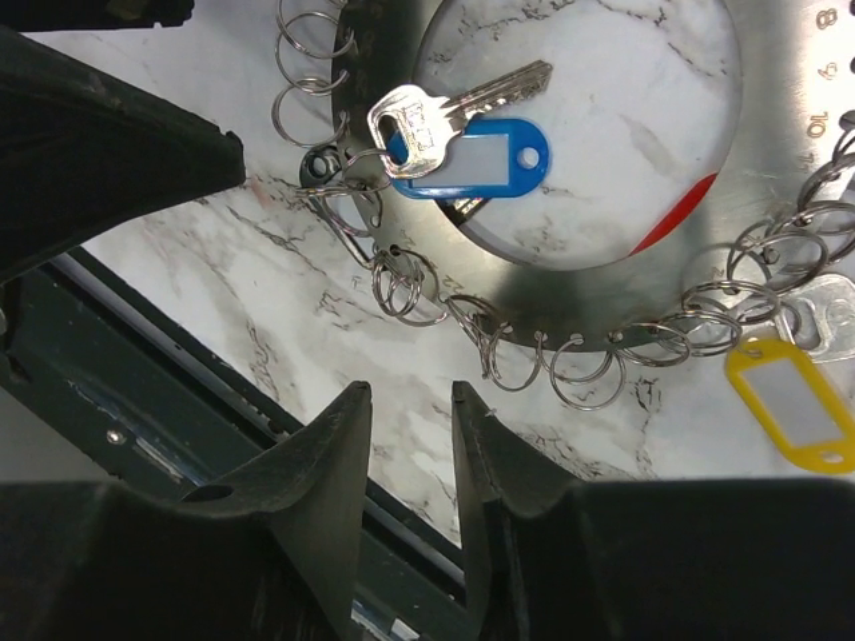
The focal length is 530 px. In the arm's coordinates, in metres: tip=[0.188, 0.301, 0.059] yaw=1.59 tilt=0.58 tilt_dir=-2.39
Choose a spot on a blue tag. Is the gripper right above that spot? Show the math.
Blue tag: pixel (500, 156)
Where the gripper would land: (459, 332)
Gap right in the picture: about 0.012 m
Gap up in the picture: about 0.059 m
Picture right, in the arm's axes = (cos(yaw), sin(yaw)) = (cos(1.59), sin(1.59)) = (-0.019, 1.000)
Picture up, in the arm's axes = (-sin(yaw), cos(yaw)) = (-1.000, -0.019)
Move = gap right * picture right + gap up * picture up = 0.012 * (-0.019, 1.000) + 0.059 * (-1.000, -0.019) = (-0.059, 0.011) m
New position = tip + move = (0.188, 0.301) + (-0.059, 0.011) = (0.129, 0.312) m
Length of the move = sqrt((-0.059)^2 + 0.011^2) = 0.060 m
Lined up (within 0.02 m)? 0.060 >= 0.02, so no
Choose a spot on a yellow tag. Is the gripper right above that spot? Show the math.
Yellow tag: pixel (796, 406)
Where the gripper would land: (459, 332)
Gap right in the picture: about 0.105 m
Gap up in the picture: about -0.008 m
Picture right, in the arm's axes = (cos(yaw), sin(yaw)) = (cos(1.59), sin(1.59)) = (-0.019, 1.000)
Picture up, in the arm's axes = (-sin(yaw), cos(yaw)) = (-1.000, -0.019)
Move = gap right * picture right + gap up * picture up = 0.105 * (-0.019, 1.000) + (-0.008) * (-1.000, -0.019) = (0.006, 0.105) m
New position = tip + move = (0.188, 0.301) + (0.006, 0.105) = (0.194, 0.406) m
Length of the move = sqrt(0.006^2 + 0.105^2) = 0.105 m
Lined up (within 0.02 m)? 0.105 >= 0.02, so no
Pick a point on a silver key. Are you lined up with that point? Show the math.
Silver key: pixel (429, 120)
Where the gripper would land: (459, 332)
Gap right in the picture: about -0.008 m
Gap up in the picture: about 0.069 m
Picture right, in the arm's axes = (cos(yaw), sin(yaw)) = (cos(1.59), sin(1.59)) = (-0.019, 1.000)
Picture up, in the arm's axes = (-sin(yaw), cos(yaw)) = (-1.000, -0.019)
Move = gap right * picture right + gap up * picture up = -0.008 * (-0.019, 1.000) + 0.069 * (-1.000, -0.019) = (-0.069, -0.009) m
New position = tip + move = (0.188, 0.301) + (-0.069, -0.009) = (0.119, 0.292) m
Length of the move = sqrt((-0.069)^2 + (-0.009)^2) = 0.070 m
Lined up (within 0.02 m)? 0.070 >= 0.02, so no
